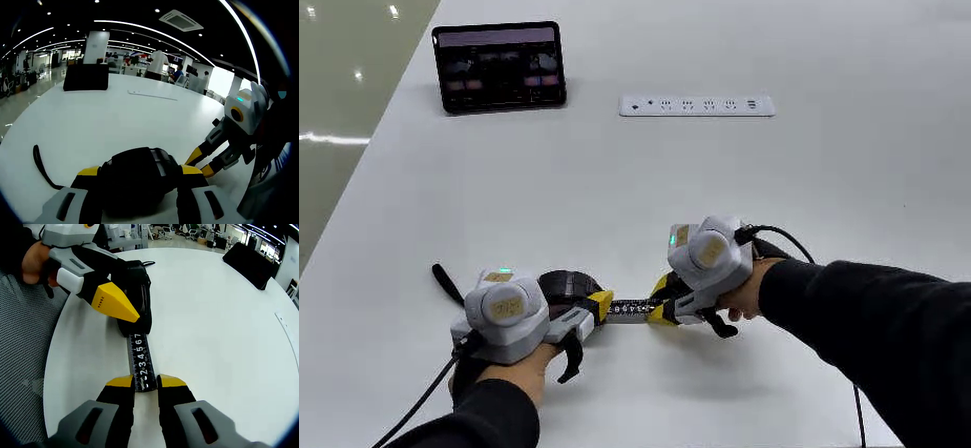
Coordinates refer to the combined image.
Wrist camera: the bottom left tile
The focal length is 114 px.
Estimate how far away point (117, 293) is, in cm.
10.8
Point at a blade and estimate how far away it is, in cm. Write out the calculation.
Pixel: (139, 351)
Opposite edges: (130, 364), (151, 360)
Apparent span = √((151 − 130)² + (364 − 360)²) = 21 px
Real span ≈ 2.3 cm
Distance = focal length × real span / apparent span = 114 × 2.3 / 21 = 12.5 cm
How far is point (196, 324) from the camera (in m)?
0.17
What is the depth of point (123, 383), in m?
0.08
